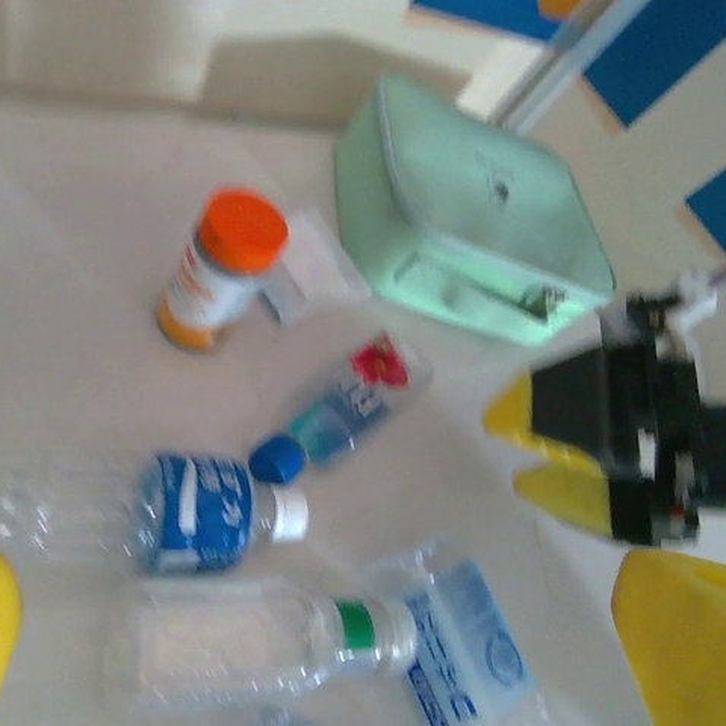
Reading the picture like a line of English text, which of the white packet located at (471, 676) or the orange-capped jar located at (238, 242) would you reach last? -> the white packet
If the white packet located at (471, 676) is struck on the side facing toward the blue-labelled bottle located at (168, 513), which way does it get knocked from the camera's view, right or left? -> right
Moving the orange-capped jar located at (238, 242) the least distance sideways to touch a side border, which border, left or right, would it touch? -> left
